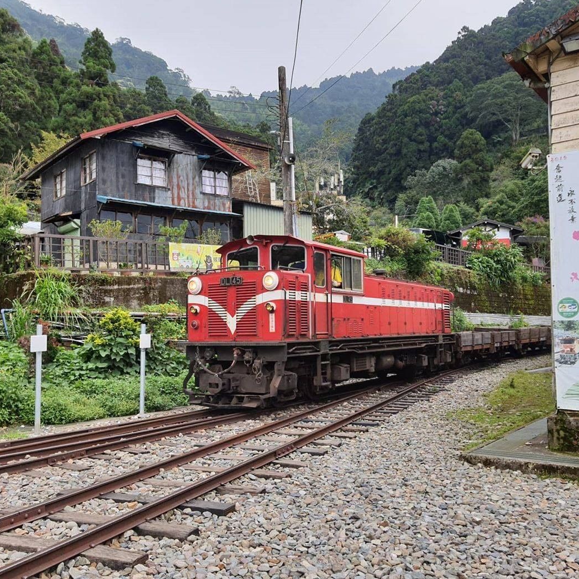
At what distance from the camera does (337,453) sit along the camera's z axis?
23.3 ft

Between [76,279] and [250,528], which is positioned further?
[76,279]

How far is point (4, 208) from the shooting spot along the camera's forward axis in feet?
52.6

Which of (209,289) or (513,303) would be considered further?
(513,303)

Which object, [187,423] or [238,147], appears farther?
[238,147]

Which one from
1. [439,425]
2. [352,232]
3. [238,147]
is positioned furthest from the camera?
[238,147]

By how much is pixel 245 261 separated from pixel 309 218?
1868 centimetres

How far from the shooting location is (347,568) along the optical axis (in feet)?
12.3

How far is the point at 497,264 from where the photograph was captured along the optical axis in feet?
112

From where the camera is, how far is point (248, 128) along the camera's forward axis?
56466 millimetres

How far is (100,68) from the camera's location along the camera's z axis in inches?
1877

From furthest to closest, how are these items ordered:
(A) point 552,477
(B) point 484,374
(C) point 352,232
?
(C) point 352,232 > (B) point 484,374 > (A) point 552,477

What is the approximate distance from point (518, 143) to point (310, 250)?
208 feet

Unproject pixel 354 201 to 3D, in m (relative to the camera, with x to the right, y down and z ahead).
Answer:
(4.07, -5.49, 34.15)

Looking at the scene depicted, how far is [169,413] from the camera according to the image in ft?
35.1

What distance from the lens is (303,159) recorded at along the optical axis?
120 feet

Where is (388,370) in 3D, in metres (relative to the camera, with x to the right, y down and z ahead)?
(2.94, 2.41, 16.25)

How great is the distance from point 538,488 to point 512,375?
11.1m

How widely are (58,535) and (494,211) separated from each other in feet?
182

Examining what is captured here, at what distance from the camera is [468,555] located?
154 inches

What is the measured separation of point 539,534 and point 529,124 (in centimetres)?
7275

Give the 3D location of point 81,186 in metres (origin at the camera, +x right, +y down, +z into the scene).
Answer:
(-9.57, -4.73, 25.28)

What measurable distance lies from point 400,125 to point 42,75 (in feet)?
140
